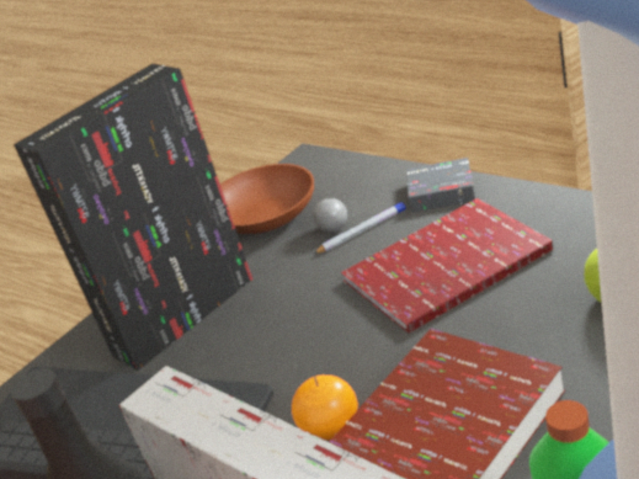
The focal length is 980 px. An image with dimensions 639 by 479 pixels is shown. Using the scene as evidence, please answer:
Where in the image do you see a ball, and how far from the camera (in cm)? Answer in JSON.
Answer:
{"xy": [330, 216], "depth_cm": 124.8}

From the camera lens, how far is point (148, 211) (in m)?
1.088

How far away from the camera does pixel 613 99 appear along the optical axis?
0.428 metres

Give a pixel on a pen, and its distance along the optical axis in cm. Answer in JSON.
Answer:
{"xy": [361, 228], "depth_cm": 125.3}

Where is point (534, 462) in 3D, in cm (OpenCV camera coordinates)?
(16.1, 16.7, 72.5)

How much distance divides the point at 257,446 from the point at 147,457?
0.147m

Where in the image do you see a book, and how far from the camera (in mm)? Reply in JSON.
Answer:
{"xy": [446, 264], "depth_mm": 1137}

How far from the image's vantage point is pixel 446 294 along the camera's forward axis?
1089 millimetres

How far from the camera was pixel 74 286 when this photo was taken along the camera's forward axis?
106.69 inches

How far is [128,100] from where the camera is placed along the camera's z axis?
1.037 metres

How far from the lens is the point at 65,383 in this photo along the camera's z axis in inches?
44.23

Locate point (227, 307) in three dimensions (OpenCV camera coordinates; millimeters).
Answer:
(-113, 83, 1194)

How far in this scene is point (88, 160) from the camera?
1018 mm

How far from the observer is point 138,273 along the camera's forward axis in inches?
43.24

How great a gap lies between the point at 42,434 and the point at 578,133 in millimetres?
1652

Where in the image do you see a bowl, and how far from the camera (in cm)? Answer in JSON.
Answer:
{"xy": [267, 196], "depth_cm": 138.6}

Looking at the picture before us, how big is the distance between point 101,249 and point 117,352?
5.91 inches
